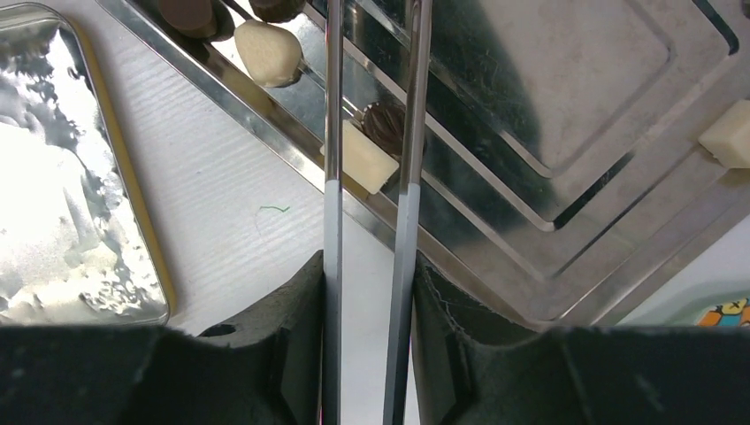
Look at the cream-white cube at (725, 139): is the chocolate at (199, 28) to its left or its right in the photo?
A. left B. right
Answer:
A
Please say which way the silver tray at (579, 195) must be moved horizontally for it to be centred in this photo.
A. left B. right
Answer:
A
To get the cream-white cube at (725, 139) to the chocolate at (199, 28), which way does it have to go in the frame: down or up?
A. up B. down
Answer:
A
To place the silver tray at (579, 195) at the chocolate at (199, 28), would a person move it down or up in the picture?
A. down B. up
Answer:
B
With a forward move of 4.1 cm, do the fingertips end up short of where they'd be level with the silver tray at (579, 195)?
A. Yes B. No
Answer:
A
